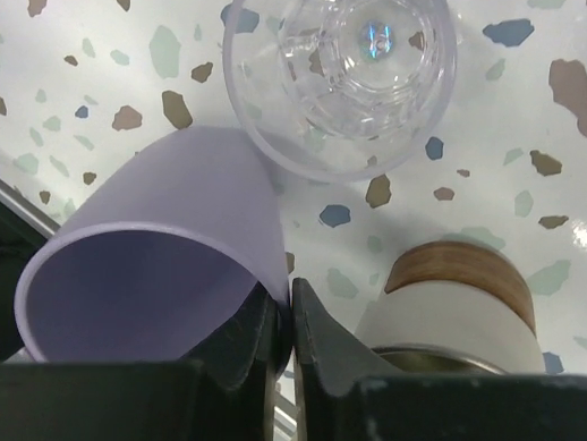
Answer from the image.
From the camera, how far is point column 237, row 185?
a: 143 millimetres b: 70 millimetres
a: 143 millimetres
From the camera, how far is point column 0, row 212?
a: 633 millimetres b: 306 millimetres c: 1309 millimetres
b: 306 millimetres
From the camera, how far is point column 543, row 111?
a: 650 millimetres b: 85 millimetres c: 167 millimetres d: 329 millimetres
c: 167 millimetres
From the camera, how far is point column 156, row 105?
a: 132 millimetres b: 230 millimetres c: 403 millimetres
b: 230 millimetres
From the camera, how far is point column 575, row 88?
a: 344 millimetres b: 160 millimetres
b: 160 millimetres
From the camera, how far is point column 306, row 57?
a: 123 millimetres b: 191 millimetres
b: 191 millimetres
Guess how far point column 220, row 184 is from the lens.
a: 92 millimetres b: 61 millimetres c: 136 millimetres
c: 136 millimetres
